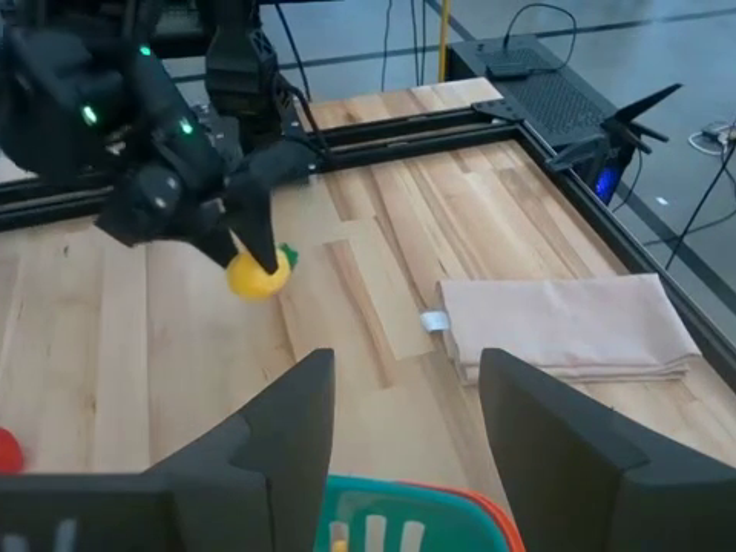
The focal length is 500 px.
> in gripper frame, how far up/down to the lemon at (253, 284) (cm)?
For the arm to point straight at the lemon at (253, 284), its up/down shift in the gripper frame is 11.0 centimetres down.
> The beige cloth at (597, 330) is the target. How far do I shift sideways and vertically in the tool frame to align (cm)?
Shift 21.8 centimetres to the right and 16.6 centimetres down.
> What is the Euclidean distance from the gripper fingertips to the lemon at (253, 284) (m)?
Close to 0.368 metres.
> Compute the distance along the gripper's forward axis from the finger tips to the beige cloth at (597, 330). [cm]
Around 34.9 centimetres to go.
